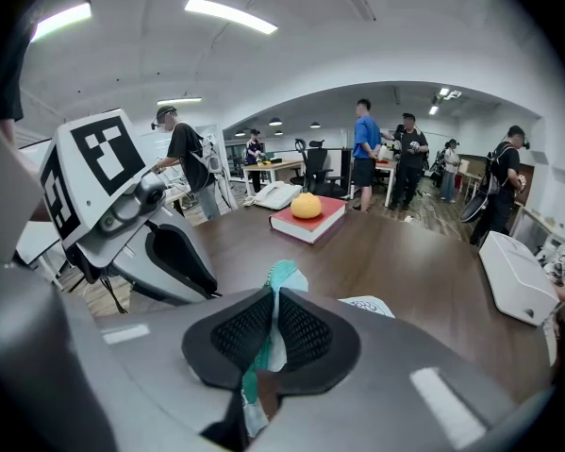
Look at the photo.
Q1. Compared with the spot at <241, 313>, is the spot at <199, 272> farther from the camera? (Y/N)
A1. Y

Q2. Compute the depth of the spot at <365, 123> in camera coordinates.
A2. 143.5 centimetres.

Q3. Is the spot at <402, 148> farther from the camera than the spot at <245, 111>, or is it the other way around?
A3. The spot at <245, 111> is the more distant one.

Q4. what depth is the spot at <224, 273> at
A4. 32.3 centimetres, roughly.

